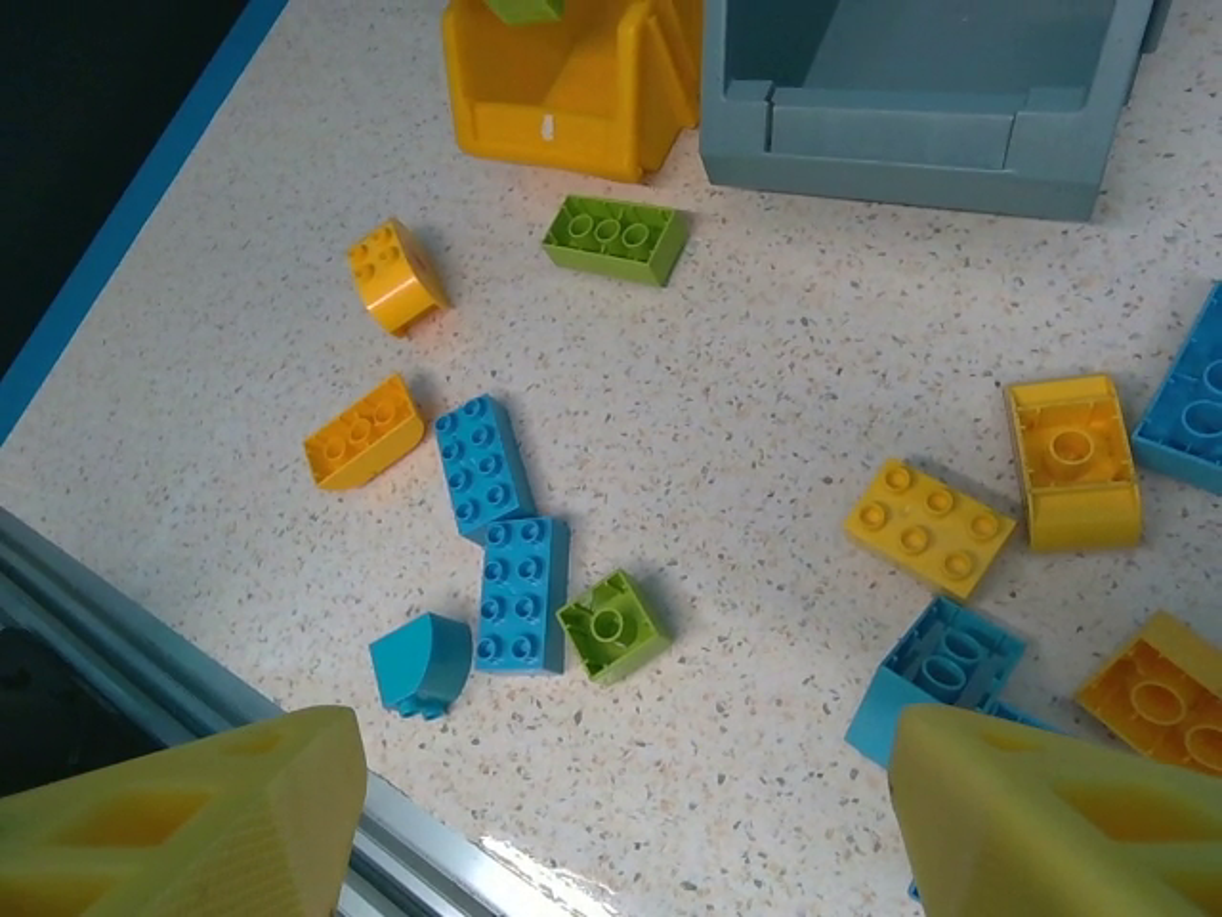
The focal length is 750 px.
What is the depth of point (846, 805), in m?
0.25
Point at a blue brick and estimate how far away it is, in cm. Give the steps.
Position in the image: (520, 640)
Edge pixels: (518, 673), (526, 521)
Apparent span = √((526 − 518)² + (673 − 521)²) = 152 px
Real span ≈ 6.3 cm
Depth = focal length × real span ÷ apparent span = 750 × 6.3 ÷ 152 = 31.1 cm
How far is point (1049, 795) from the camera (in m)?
0.07
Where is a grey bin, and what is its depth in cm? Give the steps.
Position in the image: (927, 104)
Edge pixels: (703, 109), (1119, 109)
Apparent span = 1119 − 703 = 416 px
Real span ≈ 14.8 cm
Depth = focal length × real span ÷ apparent span = 750 × 14.8 ÷ 416 = 26.7 cm
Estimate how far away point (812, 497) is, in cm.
29.6
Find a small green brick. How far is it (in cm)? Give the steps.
Position in the image: (621, 239)
Edge pixels: (608, 276), (623, 203)
Apparent span = √((623 − 608)² + (276 − 203)²) = 75 px
Real span ≈ 3.5 cm
Depth = focal length × real span ÷ apparent span = 750 × 3.5 ÷ 75 = 35.0 cm
